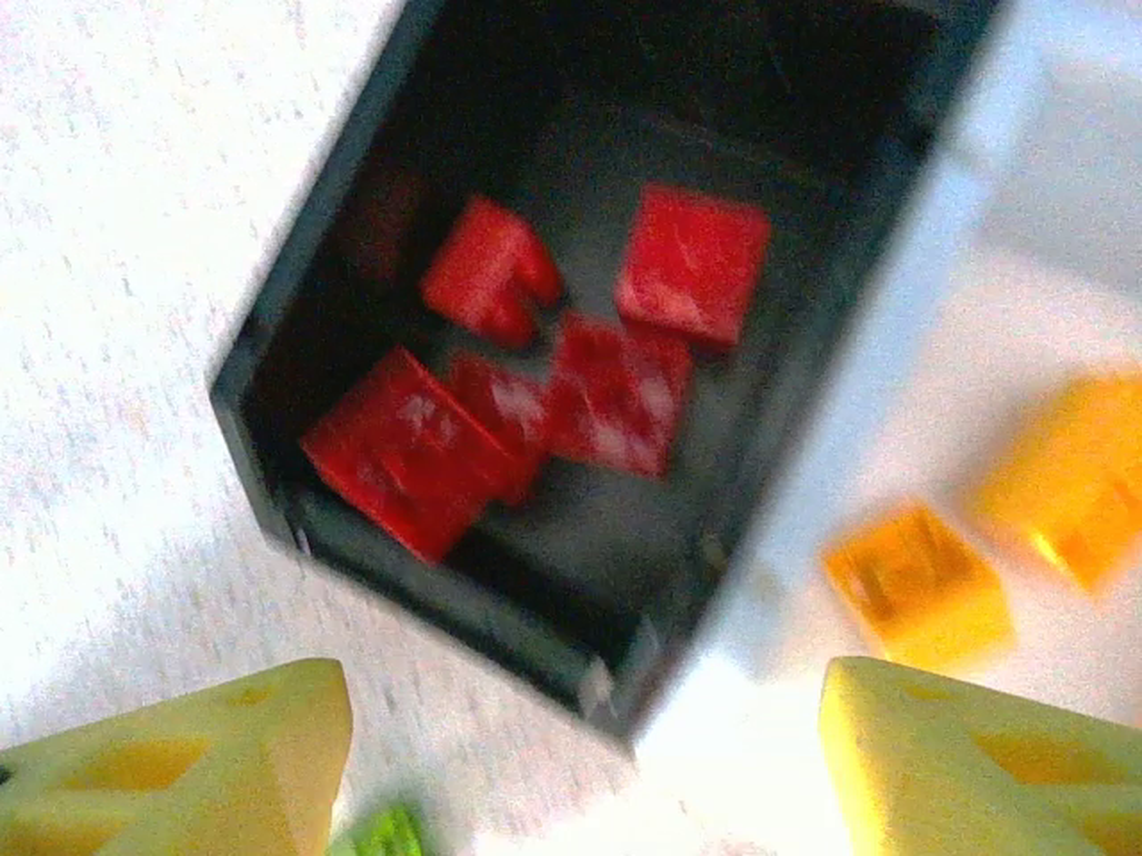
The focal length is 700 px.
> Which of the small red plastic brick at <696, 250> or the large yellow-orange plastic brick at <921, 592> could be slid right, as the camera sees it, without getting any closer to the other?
The large yellow-orange plastic brick
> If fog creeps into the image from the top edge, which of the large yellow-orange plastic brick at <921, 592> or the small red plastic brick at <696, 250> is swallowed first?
The small red plastic brick
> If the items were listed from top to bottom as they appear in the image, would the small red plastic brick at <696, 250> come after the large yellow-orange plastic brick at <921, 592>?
No
